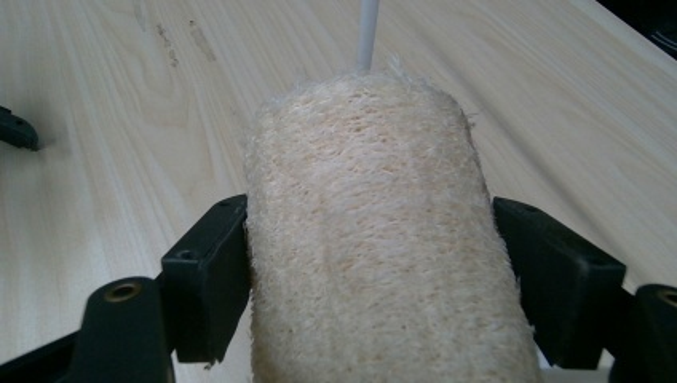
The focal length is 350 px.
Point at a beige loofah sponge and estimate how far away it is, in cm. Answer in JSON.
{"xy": [376, 240], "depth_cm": 6.6}
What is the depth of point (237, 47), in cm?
26.4
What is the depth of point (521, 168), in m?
0.223
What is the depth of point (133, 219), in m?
0.200
